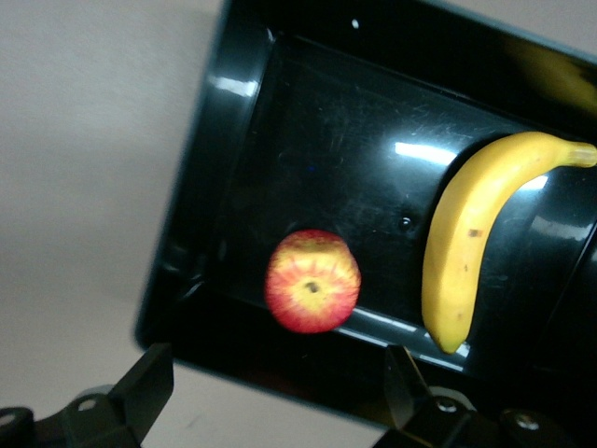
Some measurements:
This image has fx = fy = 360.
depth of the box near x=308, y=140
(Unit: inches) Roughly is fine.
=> 11 inches
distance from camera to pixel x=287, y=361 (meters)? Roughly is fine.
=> 0.26 meters
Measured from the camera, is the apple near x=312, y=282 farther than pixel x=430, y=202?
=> no
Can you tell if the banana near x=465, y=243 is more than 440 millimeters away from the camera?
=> no
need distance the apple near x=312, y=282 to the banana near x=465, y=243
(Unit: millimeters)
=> 117 millimeters
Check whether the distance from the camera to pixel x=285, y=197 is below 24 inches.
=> yes
